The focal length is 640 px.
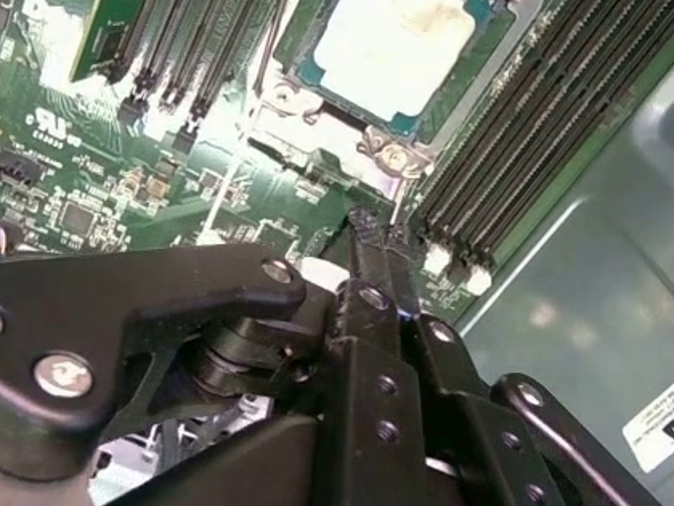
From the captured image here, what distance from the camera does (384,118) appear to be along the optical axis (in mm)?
229

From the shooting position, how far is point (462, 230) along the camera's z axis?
25.5 cm

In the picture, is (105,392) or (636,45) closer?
(105,392)

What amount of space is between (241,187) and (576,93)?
126mm

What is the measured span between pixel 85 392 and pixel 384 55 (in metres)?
0.175

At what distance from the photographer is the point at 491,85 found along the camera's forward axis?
0.229m

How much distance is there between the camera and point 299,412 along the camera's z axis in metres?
0.099

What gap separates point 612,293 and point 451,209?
0.225 feet

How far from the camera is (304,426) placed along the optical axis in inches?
3.32

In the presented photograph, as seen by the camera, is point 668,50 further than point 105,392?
Yes

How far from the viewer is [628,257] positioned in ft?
0.681

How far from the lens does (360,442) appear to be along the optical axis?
0.077m

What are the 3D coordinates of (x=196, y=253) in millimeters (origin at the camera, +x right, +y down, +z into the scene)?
(-24, 0, 107)

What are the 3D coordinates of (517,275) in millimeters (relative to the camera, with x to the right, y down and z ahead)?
(73, 9, 261)

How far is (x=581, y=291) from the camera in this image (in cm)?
22.0

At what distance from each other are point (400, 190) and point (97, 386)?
188 millimetres

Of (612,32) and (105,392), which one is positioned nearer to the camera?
(105,392)
